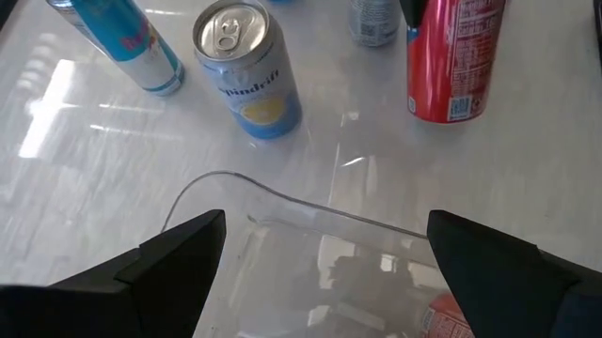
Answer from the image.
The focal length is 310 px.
The up/down move of the end effector in its own frame that lines it up with the silver can at column 237, row 32 is 7.4 cm up.
The up/down move of the end effector in its own frame that lines it up with the red soda can at column 454, row 26 is 7.8 cm up.
The up/down move of the end effector in its own frame that lines it up with the silver-blue can at column 109, row 20 is 8.8 cm up.
Along the camera's viewing axis, the red soda can at column 454, row 26 is 20.4 cm out.
